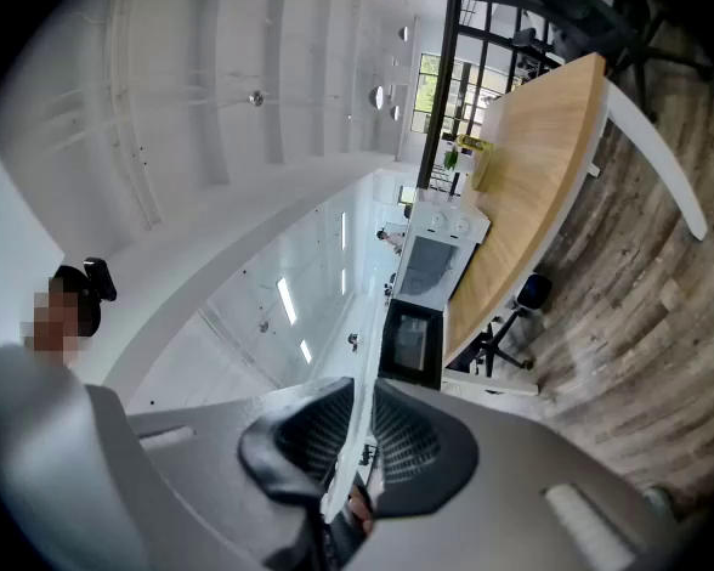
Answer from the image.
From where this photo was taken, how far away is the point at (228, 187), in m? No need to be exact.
2.1 metres
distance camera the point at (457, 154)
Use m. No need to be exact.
0.7 metres
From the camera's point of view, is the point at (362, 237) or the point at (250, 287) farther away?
The point at (362, 237)
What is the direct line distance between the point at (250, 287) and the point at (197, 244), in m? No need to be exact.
2.4 metres
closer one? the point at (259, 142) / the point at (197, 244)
The point at (197, 244)
